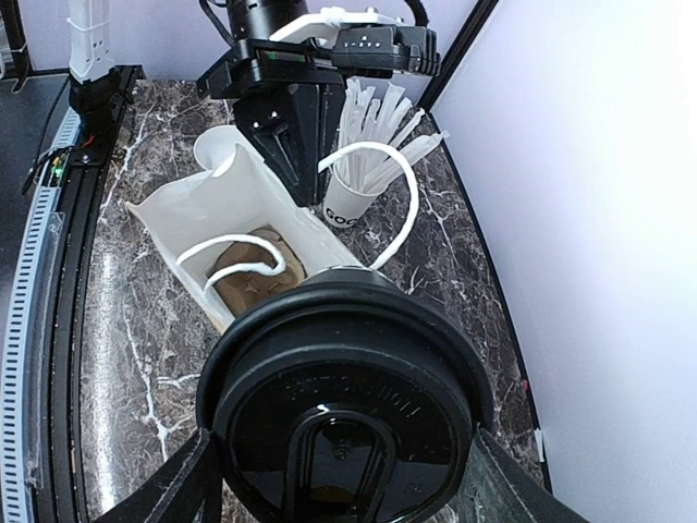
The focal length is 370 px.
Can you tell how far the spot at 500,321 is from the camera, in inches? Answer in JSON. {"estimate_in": 25.3}
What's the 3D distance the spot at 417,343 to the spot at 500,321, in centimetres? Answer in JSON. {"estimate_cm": 62.8}
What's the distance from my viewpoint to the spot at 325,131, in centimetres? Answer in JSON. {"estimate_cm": 22.5}
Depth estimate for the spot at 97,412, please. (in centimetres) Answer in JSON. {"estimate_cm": 37.9}
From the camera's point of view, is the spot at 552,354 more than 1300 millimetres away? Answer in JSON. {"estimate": false}
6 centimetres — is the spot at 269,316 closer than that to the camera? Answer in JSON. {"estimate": false}
